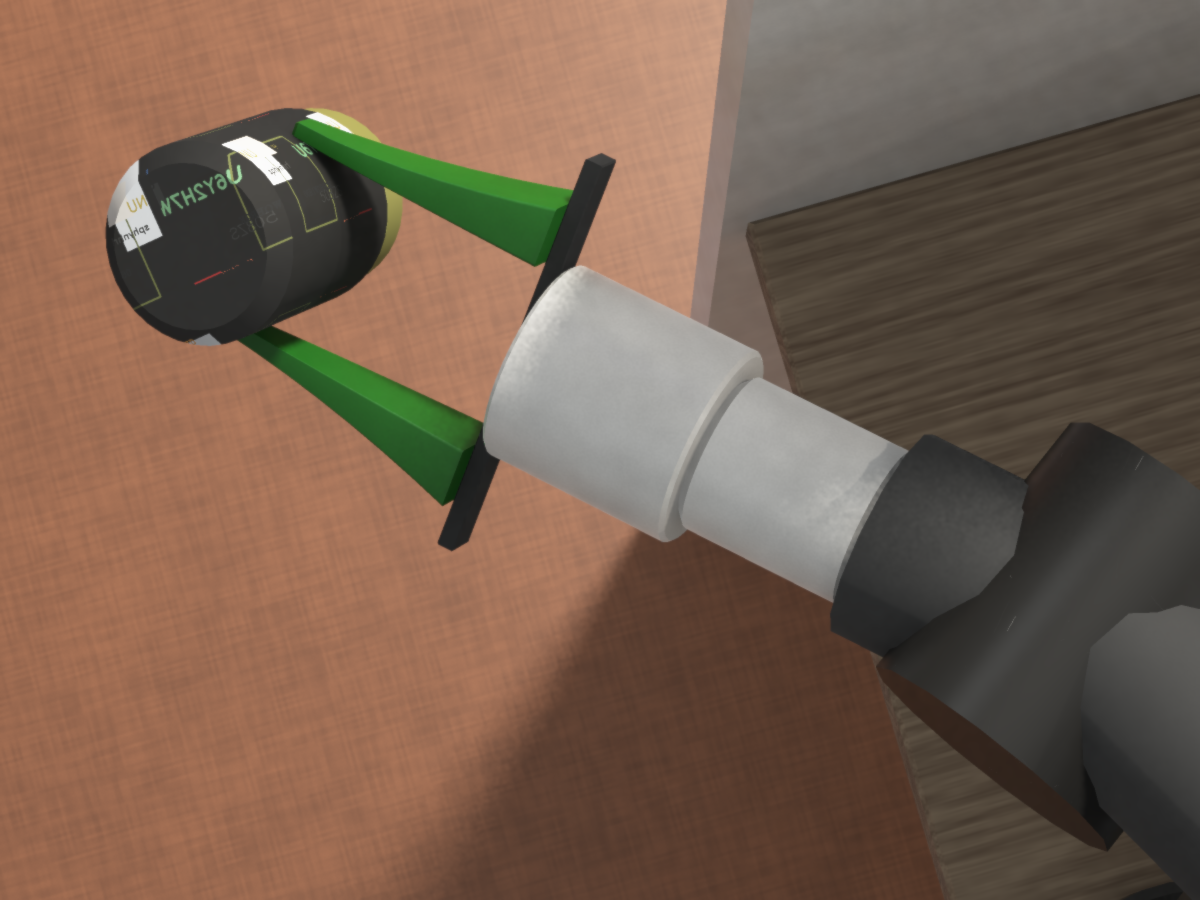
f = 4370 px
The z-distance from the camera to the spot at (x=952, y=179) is 1.6 metres.
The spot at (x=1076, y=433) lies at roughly 1.3 metres from the camera.
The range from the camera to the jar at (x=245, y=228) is 1.3 metres.
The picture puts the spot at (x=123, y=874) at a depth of 2.4 metres.
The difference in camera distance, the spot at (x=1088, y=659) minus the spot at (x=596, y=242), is -1.2 metres.
